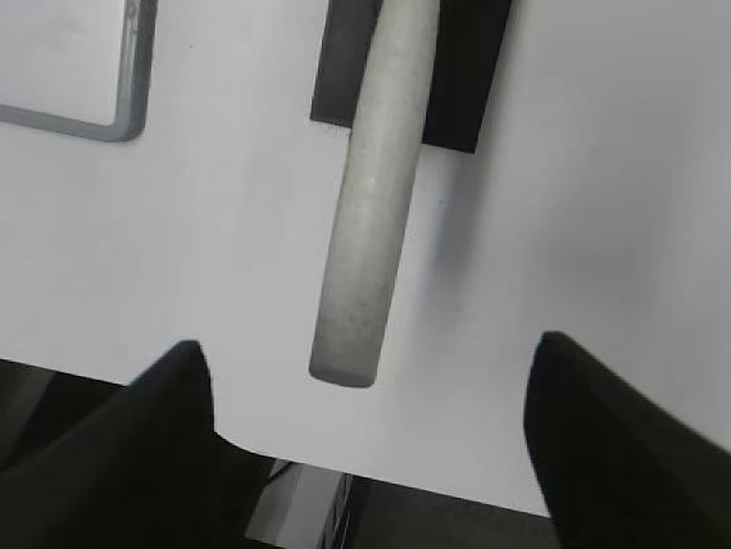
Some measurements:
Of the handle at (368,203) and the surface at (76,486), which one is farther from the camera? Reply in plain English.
Of the surface at (76,486) and the handle at (368,203), the one farther from the camera is the handle at (368,203).
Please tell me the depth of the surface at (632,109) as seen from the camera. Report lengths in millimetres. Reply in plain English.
In camera coordinates, the surface at (632,109) has a depth of 292 millimetres.
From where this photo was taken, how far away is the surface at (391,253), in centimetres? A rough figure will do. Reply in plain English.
Along the camera's viewing axis, the surface at (391,253) is 17 centimetres out.
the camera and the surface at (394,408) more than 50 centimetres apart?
nope
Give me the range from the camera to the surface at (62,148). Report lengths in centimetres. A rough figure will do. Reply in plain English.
The surface at (62,148) is at a depth of 32 centimetres.
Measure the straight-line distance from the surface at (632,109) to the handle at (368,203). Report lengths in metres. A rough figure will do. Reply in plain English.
The segment joining the surface at (632,109) and the handle at (368,203) has a length of 0.19 metres.
